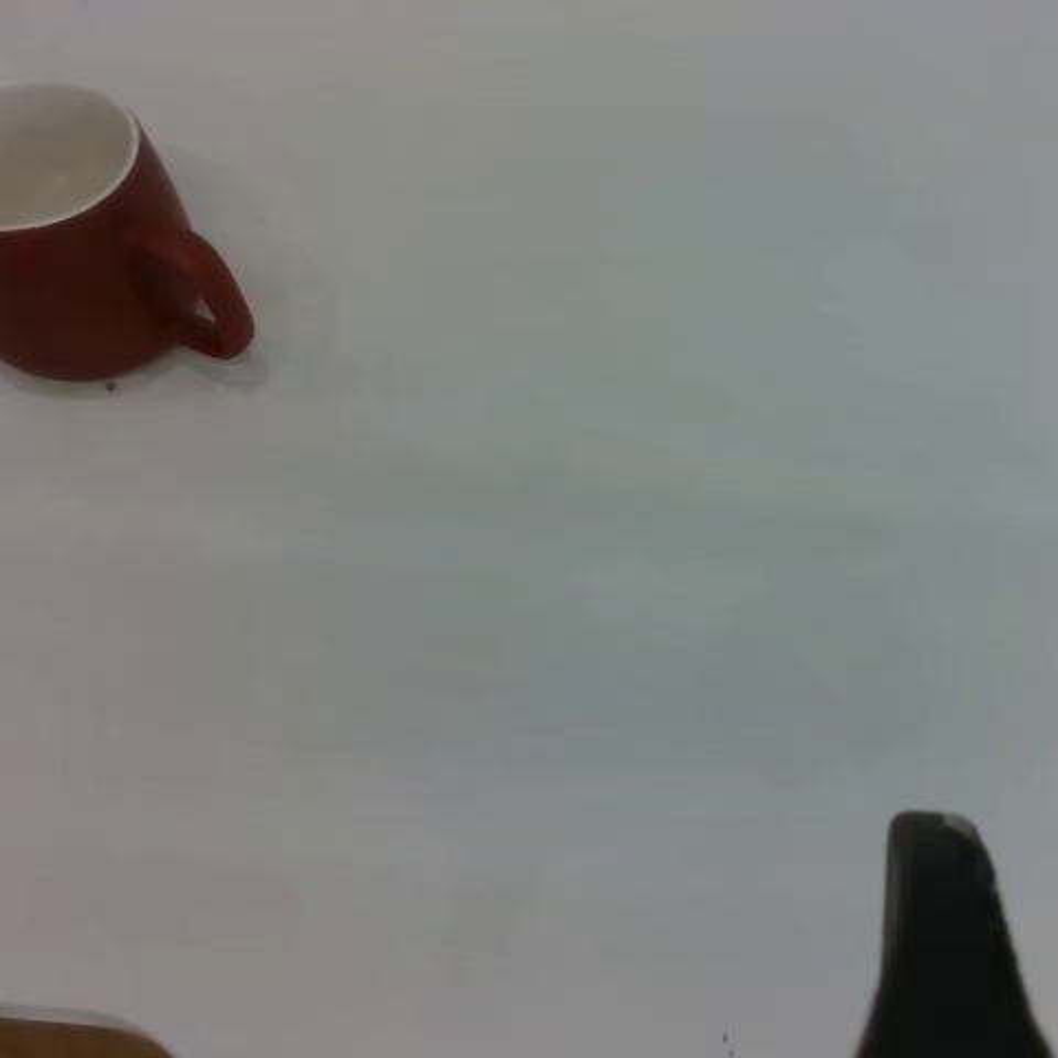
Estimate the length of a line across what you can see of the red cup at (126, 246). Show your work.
Actual span ≈ 10.2 cm
Edge pixels: (126, 111), (126, 371)
Span in pixels = 371 - 111 = 260 px
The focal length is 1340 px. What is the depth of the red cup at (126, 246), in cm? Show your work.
Distance from the camera = focal length × actual span / span in pixels = 1340 × 10.2 / 260 = 52.6 cm
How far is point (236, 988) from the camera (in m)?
0.438
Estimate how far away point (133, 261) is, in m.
0.500
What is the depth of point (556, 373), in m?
0.572
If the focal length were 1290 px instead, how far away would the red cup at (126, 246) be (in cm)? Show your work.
Distance from the camera = focal length × actual span / span in pixels = 1290 × 10.2 / 260 = 50.6 cm
